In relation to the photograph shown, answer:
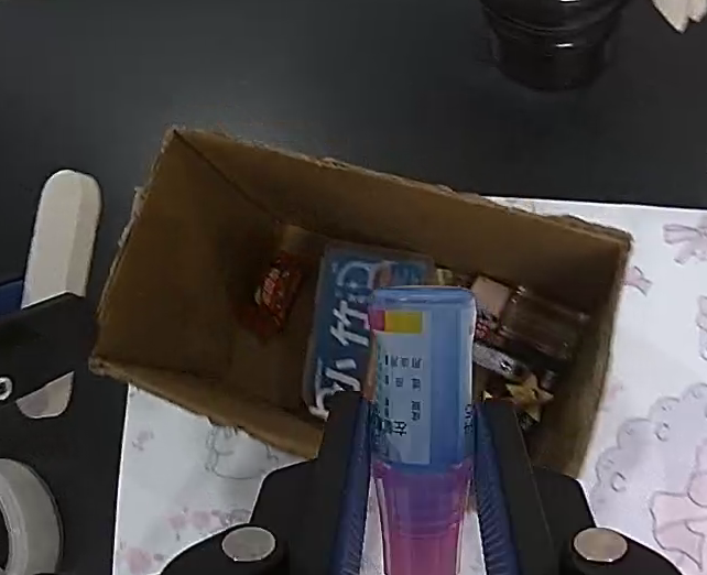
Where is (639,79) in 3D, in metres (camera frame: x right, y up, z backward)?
(0.170, 0.123, -0.366)

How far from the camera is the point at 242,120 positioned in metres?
0.426

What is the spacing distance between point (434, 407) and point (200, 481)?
1.004 ft

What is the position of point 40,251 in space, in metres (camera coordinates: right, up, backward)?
(-0.081, 0.008, -0.162)

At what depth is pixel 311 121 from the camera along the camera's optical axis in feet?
1.355

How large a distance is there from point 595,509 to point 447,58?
0.911 ft

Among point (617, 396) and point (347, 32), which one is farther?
point (347, 32)

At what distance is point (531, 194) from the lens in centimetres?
37.1

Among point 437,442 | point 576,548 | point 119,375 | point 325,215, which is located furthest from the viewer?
point 325,215

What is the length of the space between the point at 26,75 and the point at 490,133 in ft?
1.220

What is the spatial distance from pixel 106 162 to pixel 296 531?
16.33 inches

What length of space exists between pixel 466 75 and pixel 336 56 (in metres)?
0.086

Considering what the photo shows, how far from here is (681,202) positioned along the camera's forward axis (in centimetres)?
34.8

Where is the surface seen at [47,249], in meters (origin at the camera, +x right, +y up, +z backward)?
(-0.078, 0.009, -0.161)

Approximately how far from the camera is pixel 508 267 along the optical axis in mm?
310

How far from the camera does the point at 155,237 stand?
289 mm

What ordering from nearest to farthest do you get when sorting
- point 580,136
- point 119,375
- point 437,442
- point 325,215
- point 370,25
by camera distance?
point 437,442 → point 119,375 → point 325,215 → point 580,136 → point 370,25

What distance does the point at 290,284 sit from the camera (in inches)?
14.79

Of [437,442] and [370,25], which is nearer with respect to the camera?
[437,442]

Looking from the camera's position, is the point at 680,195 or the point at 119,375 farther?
the point at 680,195

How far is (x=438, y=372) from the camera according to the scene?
11.5 cm

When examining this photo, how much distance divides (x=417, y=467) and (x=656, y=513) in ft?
0.880

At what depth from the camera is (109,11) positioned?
478 mm
